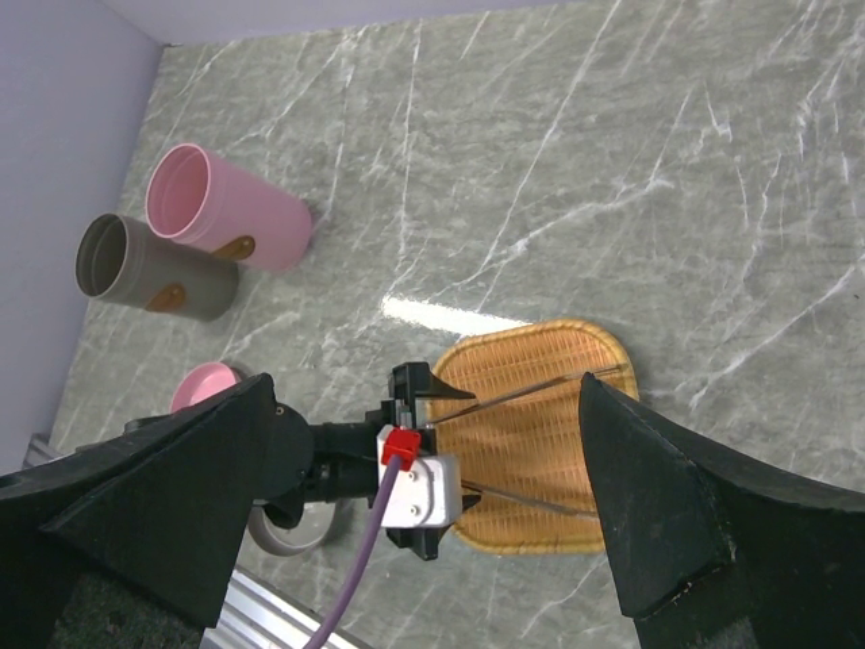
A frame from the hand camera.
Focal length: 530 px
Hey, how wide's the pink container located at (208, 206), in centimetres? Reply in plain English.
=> The width across the pink container located at (208, 206) works out to 9.7 cm.
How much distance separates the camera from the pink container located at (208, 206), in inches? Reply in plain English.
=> The pink container located at (208, 206) appears at a camera distance of 21.4 in.
